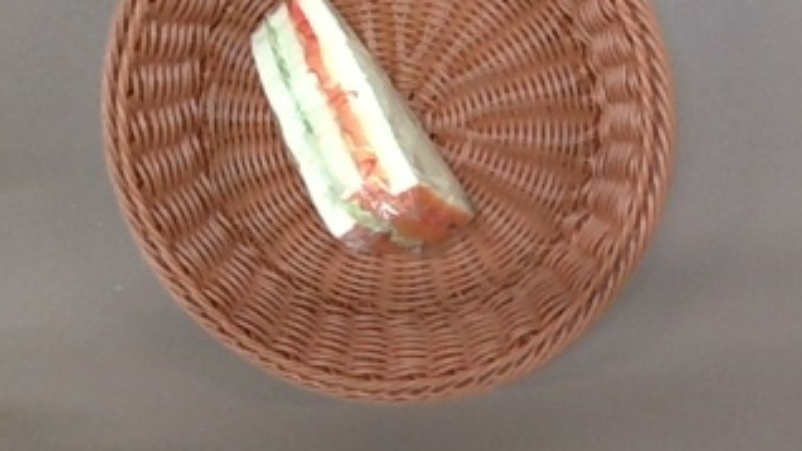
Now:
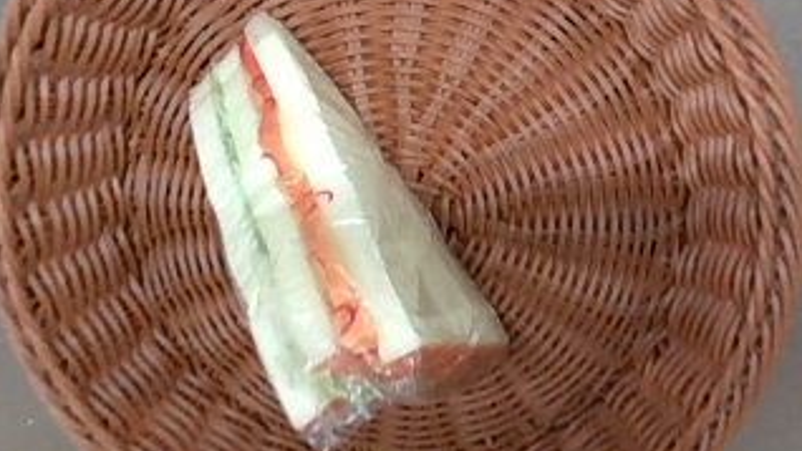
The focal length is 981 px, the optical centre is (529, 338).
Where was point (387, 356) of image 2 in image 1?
[395, 190]
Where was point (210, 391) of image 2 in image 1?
[256, 259]
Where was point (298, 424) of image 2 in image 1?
[338, 234]
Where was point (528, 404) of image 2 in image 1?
[488, 266]
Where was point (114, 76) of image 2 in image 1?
[197, 25]
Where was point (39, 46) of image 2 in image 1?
[152, 0]
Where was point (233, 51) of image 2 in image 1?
[282, 6]
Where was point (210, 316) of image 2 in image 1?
[258, 201]
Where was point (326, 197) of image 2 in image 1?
[353, 95]
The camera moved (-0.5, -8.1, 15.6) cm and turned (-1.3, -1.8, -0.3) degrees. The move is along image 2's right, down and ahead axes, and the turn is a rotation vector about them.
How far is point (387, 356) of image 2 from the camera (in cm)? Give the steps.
Match in image 1: (395, 190)
Lens distortion: small
Without the rotation = (395, 190) rotated by (1.3, 1.8, 0.3) degrees = (427, 167)
Disparity in y = 167 - 356 = -189 px
Pixels from centre = 167 - 338 = -171 px
Depth = (focal length * move down - pixels from centre * move ahead) / disparity = (981 * (-8.1) - (-171) * 15.6) / (-189) = (-7946.1 - (-2667.6)) / (-189) = -5278.5 / (-189) = 27.9 cm
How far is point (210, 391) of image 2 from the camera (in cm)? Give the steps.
Match in image 1: (256, 259)
Lens distortion: small
Without the rotation = (256, 259) rotated by (1.3, 1.8, 0.3) degrees = (289, 236)
Disparity in y = 236 - 391 = -155 px
Pixels from centre = 236 - 338 = -102 px
Depth = (focal length * move down - pixels from centre * move ahead) / disparity = (981 * (-8.1) - (-102) * 15.6) / (-155) = (-7946.1 - (-1591.2)) / (-155) = -6354.9 / (-155) = 41.0 cm
